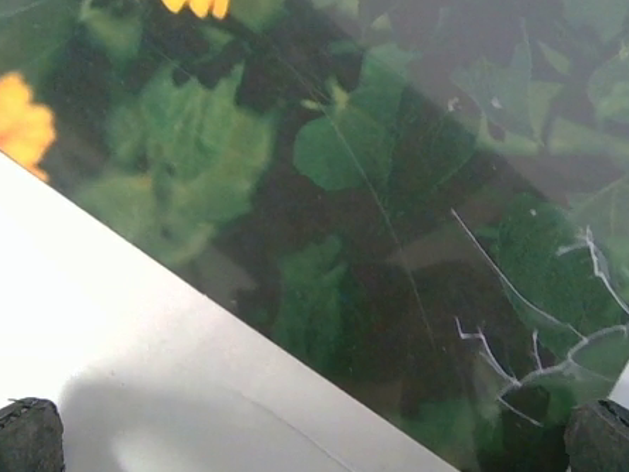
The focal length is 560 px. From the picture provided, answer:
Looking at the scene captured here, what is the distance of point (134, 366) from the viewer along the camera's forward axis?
10.6cm

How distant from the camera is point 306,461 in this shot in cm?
10.6

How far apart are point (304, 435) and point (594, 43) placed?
0.333ft

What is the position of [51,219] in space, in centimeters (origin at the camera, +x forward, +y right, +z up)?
(11.0, -5.3, 0.3)

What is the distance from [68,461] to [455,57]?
0.112 metres

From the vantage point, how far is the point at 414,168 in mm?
114

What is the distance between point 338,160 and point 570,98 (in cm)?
5.0

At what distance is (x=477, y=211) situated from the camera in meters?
0.111

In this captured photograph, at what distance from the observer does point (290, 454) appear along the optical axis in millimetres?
106

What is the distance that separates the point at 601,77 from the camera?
0.382 ft

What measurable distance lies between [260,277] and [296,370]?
0.019m

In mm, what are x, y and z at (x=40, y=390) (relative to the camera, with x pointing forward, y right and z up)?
(105, -53, -30)

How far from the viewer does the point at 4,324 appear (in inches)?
4.22

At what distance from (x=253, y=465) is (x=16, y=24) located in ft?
0.342

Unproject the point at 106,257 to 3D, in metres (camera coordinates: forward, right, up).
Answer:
(0.109, -0.041, -0.004)

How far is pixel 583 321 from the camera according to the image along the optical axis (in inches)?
4.22

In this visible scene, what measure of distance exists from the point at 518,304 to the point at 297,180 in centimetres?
5.0

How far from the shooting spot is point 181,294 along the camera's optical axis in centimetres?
10.8
